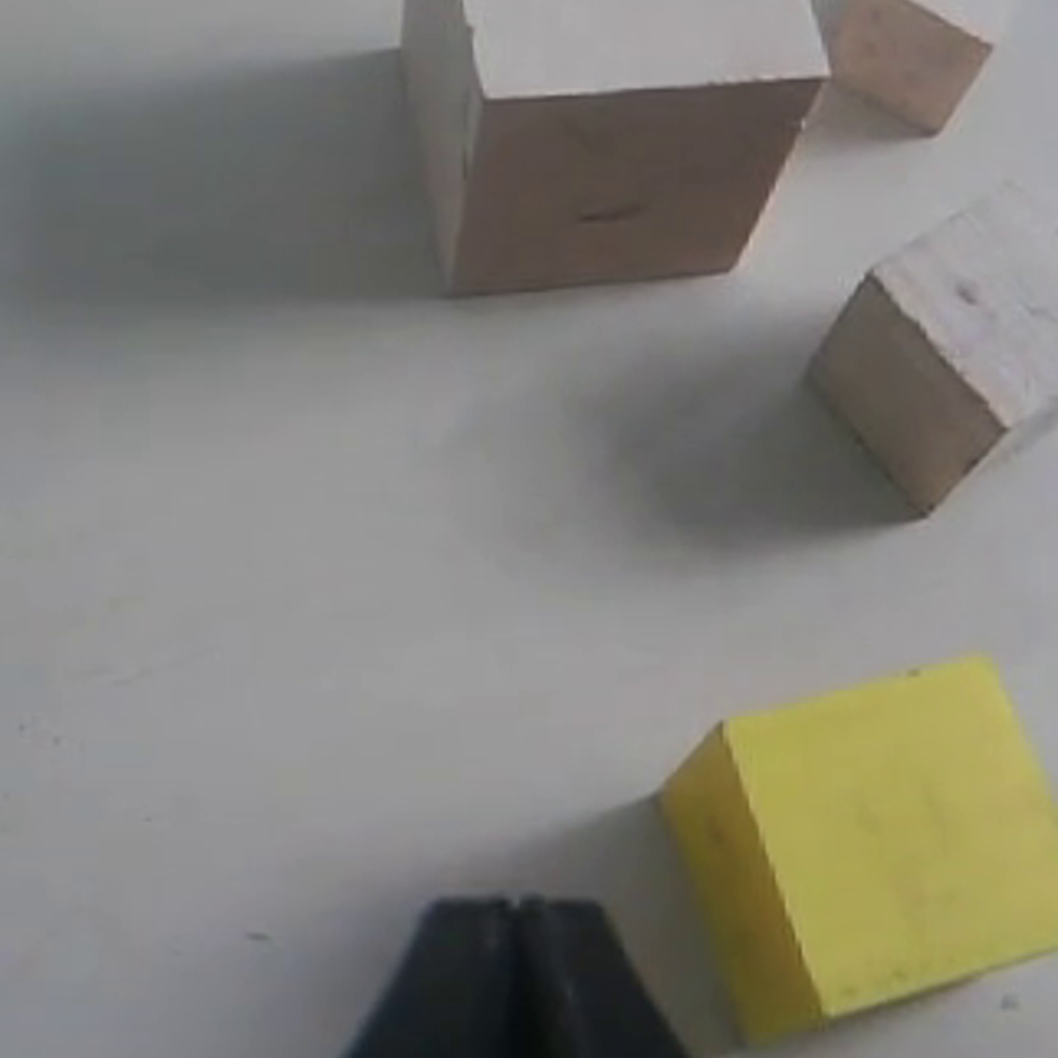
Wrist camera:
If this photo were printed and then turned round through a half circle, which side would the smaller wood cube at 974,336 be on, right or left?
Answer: left
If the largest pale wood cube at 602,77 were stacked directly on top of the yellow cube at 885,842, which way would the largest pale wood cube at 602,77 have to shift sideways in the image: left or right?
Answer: right
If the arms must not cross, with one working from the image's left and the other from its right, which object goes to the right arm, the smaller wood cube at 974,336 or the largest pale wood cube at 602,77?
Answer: the smaller wood cube
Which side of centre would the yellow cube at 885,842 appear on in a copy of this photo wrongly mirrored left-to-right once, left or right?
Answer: left
